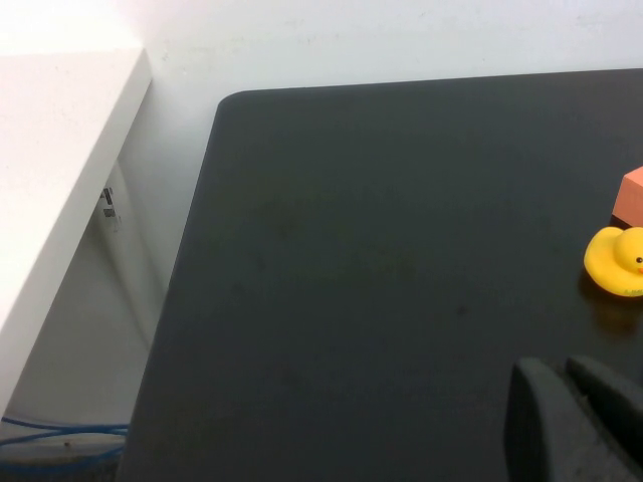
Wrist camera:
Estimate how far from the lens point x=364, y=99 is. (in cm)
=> roughly 69.1 cm
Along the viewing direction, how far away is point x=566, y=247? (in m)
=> roughly 0.481 m
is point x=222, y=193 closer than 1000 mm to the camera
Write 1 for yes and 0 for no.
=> 1
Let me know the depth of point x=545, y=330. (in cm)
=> roughly 41.7 cm
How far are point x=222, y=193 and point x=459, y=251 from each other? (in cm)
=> roughly 22.3 cm
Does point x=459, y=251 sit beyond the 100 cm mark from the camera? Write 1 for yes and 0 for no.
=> 0
